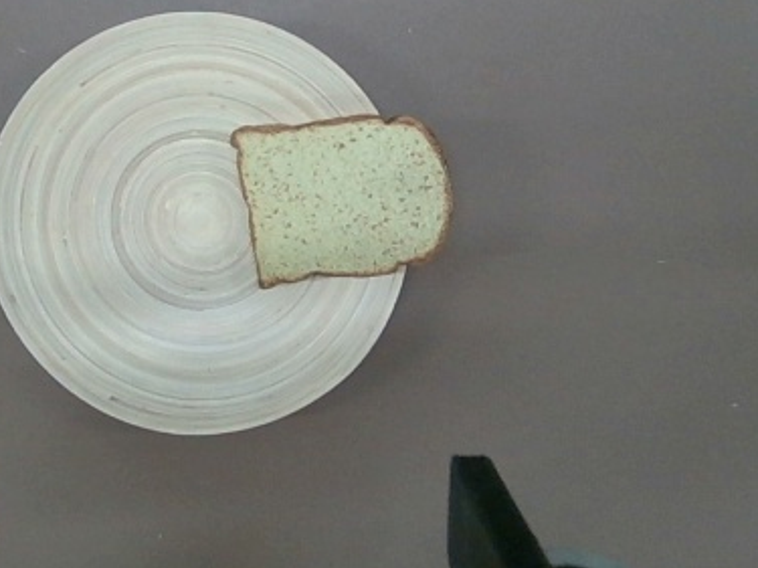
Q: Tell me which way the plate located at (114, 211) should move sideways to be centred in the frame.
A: right
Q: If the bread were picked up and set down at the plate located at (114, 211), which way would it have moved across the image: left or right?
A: left
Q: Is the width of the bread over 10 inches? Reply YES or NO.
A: NO
